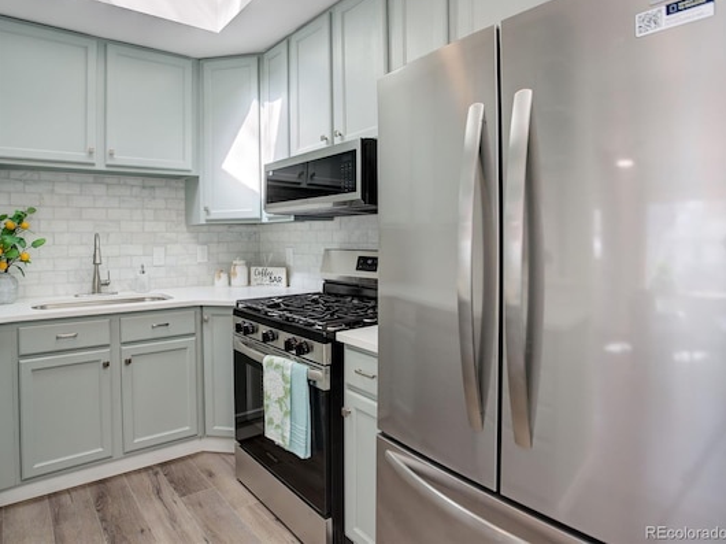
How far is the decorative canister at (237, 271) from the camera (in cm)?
327.5
